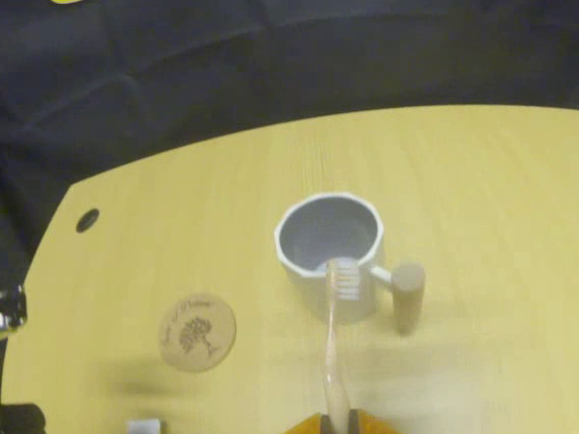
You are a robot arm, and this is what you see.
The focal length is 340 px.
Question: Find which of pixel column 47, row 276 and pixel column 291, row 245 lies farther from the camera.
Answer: Pixel column 47, row 276

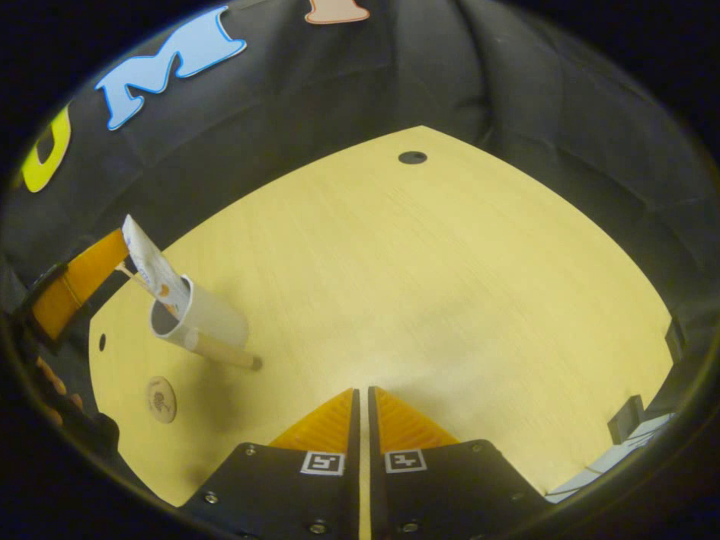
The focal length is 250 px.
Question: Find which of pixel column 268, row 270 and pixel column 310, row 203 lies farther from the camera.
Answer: Pixel column 310, row 203

